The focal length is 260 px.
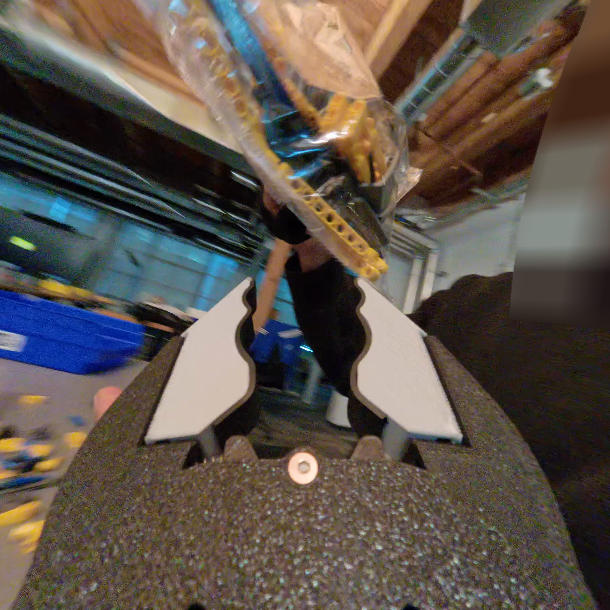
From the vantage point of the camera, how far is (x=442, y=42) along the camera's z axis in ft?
6.621

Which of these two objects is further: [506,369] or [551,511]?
[506,369]

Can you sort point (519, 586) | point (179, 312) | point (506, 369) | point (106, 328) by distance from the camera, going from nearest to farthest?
point (519, 586)
point (506, 369)
point (106, 328)
point (179, 312)

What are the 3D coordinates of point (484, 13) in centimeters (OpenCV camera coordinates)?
(86.1, -140.2, 123.1)

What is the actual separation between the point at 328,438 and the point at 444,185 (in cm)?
333.3

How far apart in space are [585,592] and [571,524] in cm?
25.0

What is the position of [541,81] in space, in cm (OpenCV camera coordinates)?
(131.1, -123.7, 141.9)

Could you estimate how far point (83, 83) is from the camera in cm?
229.6

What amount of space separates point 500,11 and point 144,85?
2741mm

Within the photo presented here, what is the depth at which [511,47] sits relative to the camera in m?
1.315

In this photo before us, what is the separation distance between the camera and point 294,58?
116 mm

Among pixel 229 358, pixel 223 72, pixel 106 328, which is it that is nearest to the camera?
pixel 229 358

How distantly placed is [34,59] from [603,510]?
153.35 inches

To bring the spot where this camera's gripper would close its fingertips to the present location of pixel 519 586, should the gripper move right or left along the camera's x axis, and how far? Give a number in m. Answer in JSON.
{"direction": "right", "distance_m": 0.032}

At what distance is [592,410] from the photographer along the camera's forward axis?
0.220 meters

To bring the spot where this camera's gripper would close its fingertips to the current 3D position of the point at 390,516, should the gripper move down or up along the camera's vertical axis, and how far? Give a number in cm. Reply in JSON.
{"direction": "down", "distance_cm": 5.2}

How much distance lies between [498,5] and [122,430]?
2055 mm

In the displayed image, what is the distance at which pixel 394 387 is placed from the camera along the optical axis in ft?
0.241

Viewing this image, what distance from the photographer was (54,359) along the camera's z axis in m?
0.470

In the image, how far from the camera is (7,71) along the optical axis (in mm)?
3149

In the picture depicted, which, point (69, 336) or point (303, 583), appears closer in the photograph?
point (303, 583)

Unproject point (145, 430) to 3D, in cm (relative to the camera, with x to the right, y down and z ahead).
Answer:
(-3.9, 3.1, 6.2)

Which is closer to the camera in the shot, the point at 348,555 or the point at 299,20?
the point at 348,555

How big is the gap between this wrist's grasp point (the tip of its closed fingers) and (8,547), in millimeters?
239

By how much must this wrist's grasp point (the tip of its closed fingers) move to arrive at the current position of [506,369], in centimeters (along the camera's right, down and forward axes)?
(22.2, 8.6, 12.9)

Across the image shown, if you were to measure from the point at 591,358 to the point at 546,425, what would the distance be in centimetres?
7.5

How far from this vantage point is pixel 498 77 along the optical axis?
2139mm
